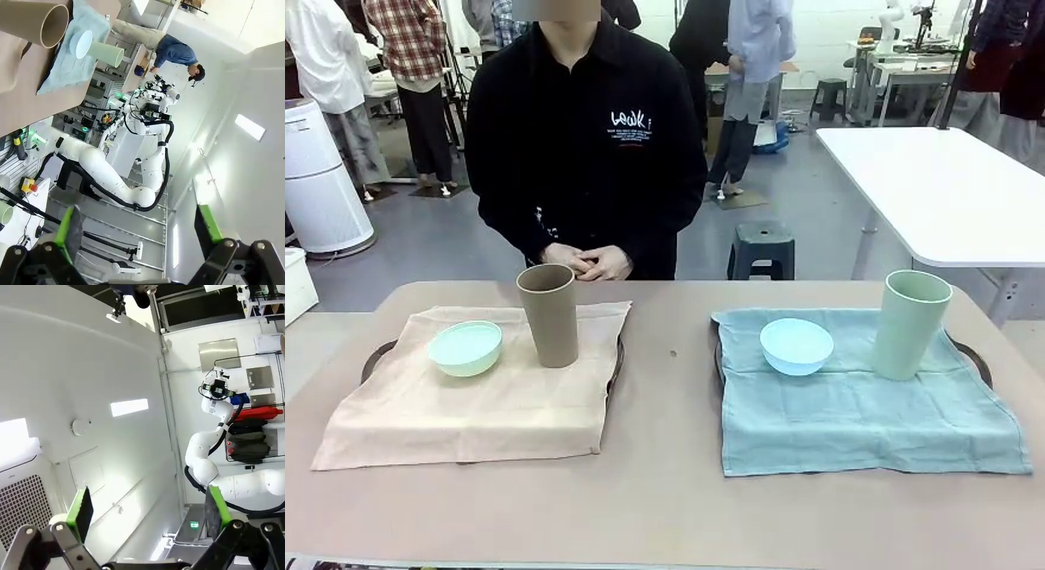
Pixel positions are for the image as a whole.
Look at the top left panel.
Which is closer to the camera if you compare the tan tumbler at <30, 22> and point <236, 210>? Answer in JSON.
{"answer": "tan tumbler at <30, 22>"}

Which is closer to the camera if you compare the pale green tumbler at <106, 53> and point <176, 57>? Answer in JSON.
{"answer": "pale green tumbler at <106, 53>"}

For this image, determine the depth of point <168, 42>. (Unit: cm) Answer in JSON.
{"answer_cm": 223.2}

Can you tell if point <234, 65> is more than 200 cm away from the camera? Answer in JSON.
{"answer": true}

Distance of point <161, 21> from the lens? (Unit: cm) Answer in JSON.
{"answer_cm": 320.8}

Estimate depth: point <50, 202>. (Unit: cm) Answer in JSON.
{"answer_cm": 351.0}

